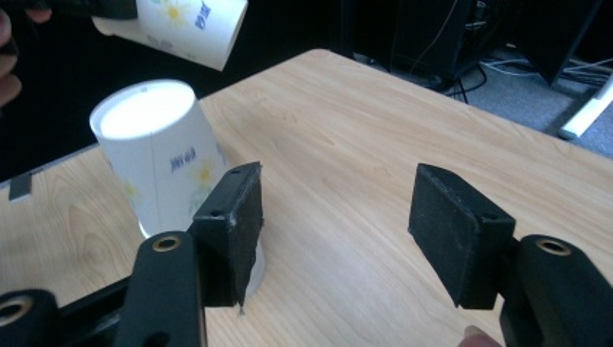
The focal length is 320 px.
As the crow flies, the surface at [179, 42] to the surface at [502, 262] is 212 millimeters.
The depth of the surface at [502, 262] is 69 millimeters.
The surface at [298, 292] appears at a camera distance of 263 millimeters.
